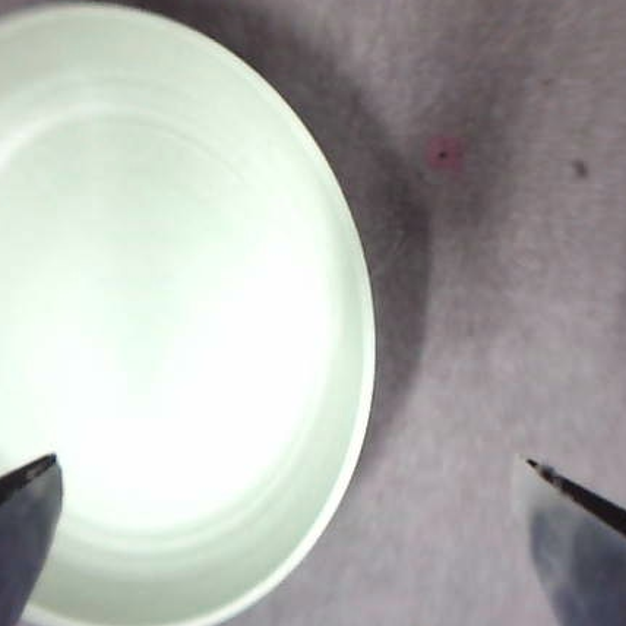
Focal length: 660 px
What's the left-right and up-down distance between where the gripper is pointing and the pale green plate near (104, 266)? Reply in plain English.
0.071 m to the left and 0.013 m up, then it's aligned.
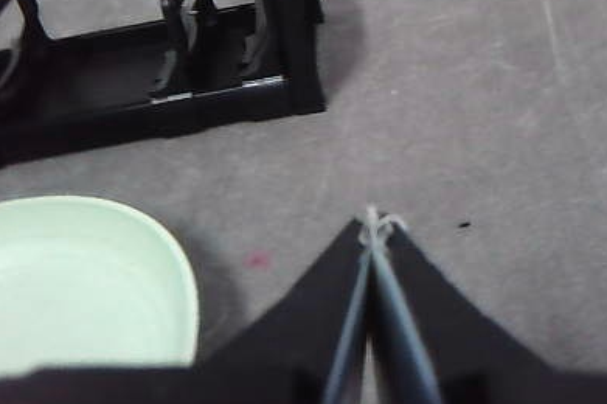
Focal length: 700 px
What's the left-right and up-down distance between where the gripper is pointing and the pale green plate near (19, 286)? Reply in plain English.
0.157 m to the left and 0.116 m down, then it's aligned.
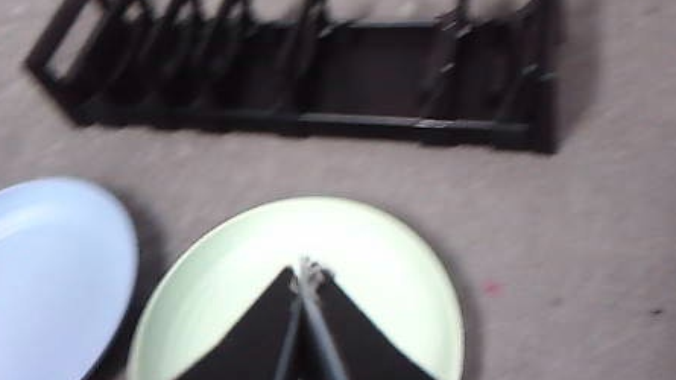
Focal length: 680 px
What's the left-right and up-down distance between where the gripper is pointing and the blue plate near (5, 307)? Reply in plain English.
0.221 m to the left and 0.216 m down, then it's aligned.
